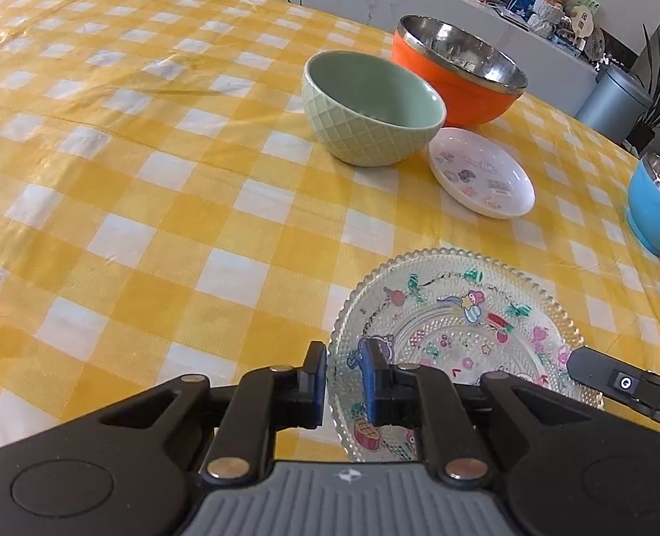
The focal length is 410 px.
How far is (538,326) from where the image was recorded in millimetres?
200

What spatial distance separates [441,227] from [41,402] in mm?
245

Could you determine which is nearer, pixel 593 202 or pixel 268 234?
pixel 268 234

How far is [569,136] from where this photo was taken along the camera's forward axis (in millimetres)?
435

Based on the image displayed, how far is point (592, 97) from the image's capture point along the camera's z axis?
1.33 meters

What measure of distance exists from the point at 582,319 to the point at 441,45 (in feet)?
0.89

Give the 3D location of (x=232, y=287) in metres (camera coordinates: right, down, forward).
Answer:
(-0.047, 0.010, 0.191)

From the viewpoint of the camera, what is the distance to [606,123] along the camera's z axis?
1311 millimetres

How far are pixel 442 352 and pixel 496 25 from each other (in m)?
1.63

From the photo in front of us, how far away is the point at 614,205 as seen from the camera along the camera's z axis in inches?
14.34

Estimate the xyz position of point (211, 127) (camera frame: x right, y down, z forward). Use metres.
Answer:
(-0.081, -0.095, 0.255)

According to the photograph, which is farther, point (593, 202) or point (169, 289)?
point (593, 202)

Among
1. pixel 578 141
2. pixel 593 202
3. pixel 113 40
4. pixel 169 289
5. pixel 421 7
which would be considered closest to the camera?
pixel 169 289

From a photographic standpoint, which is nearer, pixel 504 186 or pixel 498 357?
pixel 498 357

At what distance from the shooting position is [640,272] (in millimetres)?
306

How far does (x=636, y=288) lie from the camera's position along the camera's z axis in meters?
0.29

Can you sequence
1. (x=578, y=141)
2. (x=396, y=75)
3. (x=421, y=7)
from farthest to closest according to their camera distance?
(x=421, y=7)
(x=578, y=141)
(x=396, y=75)

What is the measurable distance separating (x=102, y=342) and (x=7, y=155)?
0.16m

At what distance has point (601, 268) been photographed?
28.7 centimetres

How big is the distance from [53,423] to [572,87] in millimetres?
1939

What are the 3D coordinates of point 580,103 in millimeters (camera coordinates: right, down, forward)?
(1124, -739, 1461)

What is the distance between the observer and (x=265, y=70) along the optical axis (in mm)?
317

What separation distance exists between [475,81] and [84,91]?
30.0cm
